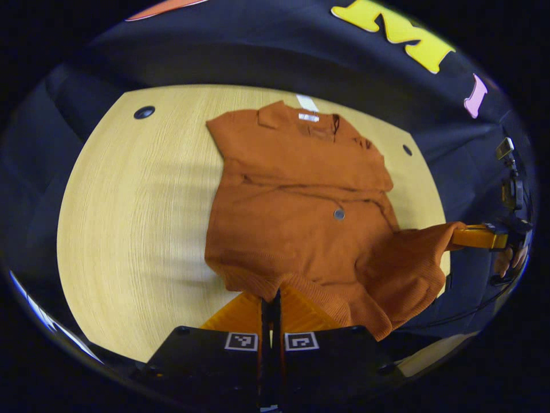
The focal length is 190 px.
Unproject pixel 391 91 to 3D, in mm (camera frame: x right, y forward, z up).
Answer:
(335, 344, 378)

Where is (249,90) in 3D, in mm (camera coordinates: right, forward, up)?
(-64, 384, 341)

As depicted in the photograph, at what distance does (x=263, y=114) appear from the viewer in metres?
0.357

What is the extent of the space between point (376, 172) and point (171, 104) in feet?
1.737

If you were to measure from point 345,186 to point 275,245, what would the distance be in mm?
187

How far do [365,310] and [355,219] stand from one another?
0.631ft

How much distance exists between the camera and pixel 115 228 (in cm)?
21.7

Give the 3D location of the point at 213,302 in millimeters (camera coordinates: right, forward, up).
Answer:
(-90, 223, -158)

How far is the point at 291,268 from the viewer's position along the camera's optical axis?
0.254 m

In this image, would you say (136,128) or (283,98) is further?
(283,98)

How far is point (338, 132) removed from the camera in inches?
15.86

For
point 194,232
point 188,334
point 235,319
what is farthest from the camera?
point 194,232

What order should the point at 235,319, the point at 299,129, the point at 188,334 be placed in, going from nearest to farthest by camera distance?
the point at 188,334
the point at 235,319
the point at 299,129

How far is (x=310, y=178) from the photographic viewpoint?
32.0 cm

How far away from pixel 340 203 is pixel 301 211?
8.7 cm

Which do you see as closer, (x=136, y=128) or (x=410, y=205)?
(x=136, y=128)

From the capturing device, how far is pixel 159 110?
12.39 inches

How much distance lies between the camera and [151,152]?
27.8cm

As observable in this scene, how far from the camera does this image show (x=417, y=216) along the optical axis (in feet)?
1.315

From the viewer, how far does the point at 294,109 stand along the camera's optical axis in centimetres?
39.2

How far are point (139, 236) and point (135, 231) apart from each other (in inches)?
0.47

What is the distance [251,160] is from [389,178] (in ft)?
1.103
